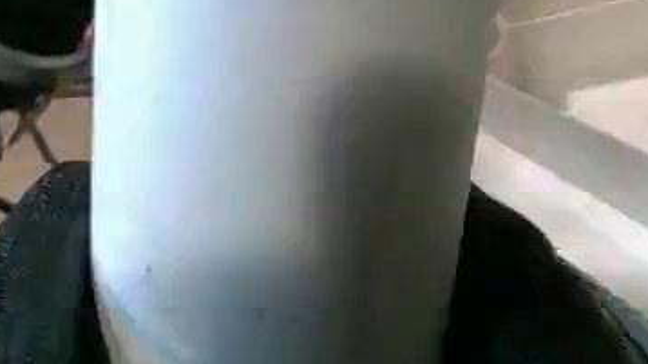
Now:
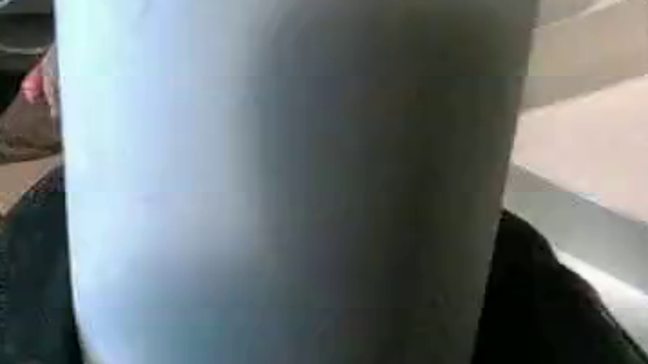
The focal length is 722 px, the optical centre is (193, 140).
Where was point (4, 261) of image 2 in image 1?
on the gripper
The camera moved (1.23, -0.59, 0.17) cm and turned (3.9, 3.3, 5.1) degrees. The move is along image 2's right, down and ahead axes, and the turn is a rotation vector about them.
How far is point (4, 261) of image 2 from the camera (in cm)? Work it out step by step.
Match in image 1: it moves with the camera, so can't triangulate
Depth ≈ 7.8 cm
